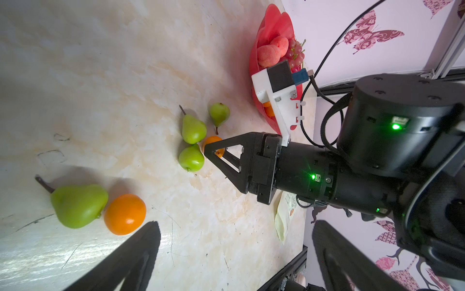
(1) Pushing a blind up over this picture from the bottom, which disappears first: the pear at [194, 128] or the orange at [125, 213]?
Solution: the orange
(2) Measuring the pear's sideways offset from the gripper along the camera's right-to-left axis, is it positive or negative?
Solution: positive
(3) If someone said the camera shows the orange at [125, 213] on the gripper's right, would you disagree or agree?
Solution: disagree
(4) After giving the photo a quarter turn to the right, is the gripper below or above the orange at [125, 213]?
Solution: below
